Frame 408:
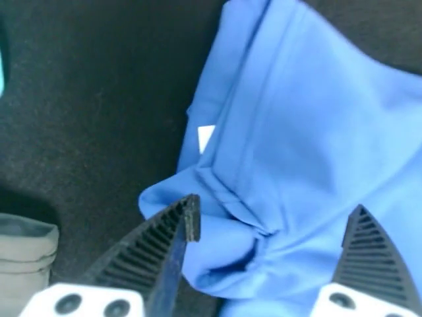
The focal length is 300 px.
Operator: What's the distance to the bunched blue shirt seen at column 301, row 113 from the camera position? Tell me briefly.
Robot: The camera is 18.8 cm from the bunched blue shirt seen at column 301, row 113.
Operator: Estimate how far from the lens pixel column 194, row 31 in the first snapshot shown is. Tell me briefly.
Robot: It's roughly 19.1 cm from the lens.
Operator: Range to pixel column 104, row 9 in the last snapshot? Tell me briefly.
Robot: That's 18.9 cm.
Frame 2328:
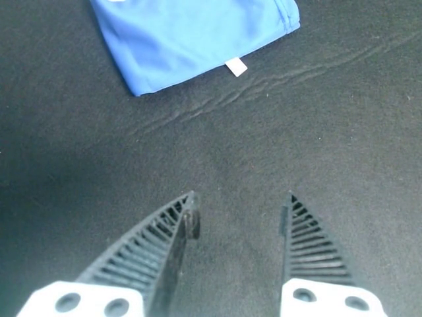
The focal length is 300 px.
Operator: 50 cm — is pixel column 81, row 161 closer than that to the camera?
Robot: yes
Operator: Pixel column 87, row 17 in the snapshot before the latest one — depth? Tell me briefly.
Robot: It's 18.9 cm away.
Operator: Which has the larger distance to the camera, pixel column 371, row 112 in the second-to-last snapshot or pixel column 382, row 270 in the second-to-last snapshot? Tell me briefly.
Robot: I think pixel column 371, row 112 in the second-to-last snapshot.
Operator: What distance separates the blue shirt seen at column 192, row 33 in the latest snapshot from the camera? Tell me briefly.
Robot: Approximately 27.5 cm.
